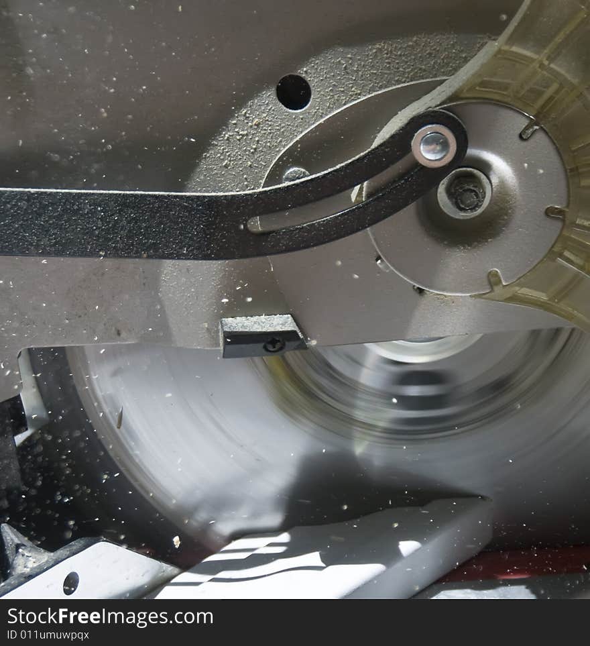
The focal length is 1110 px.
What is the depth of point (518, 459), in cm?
42.6
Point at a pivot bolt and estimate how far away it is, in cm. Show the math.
Location: (434, 146)
Edge pixels: (411, 145), (456, 147)
Apparent size = √((456 − 411)² + (147 − 145)²) = 45 px
Physical size ≈ 1.3 cm
Depth = focal length × physical size ÷ apparent size = 1110 × 1.3 ÷ 45 = 32.1 cm
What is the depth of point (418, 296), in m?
0.36
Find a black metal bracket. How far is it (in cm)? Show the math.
Location: (260, 336)
Edge pixels: (221, 338), (302, 334)
Apparent size = √((302 − 221)² + (338 − 334)²) = 81 px
Physical size ≈ 2.6 cm
Depth = focal length × physical size ÷ apparent size = 1110 × 2.6 ÷ 81 = 35.6 cm
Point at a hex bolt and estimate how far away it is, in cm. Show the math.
Location: (464, 193)
Edge pixels: (439, 204), (490, 182)
Apparent size = √((490 − 439)² + (204 − 182)²) = 56 px
Physical size ≈ 1.7 cm
Depth = focal length × physical size ÷ apparent size = 1110 × 1.7 ÷ 56 = 33.7 cm
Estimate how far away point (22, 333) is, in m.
0.36
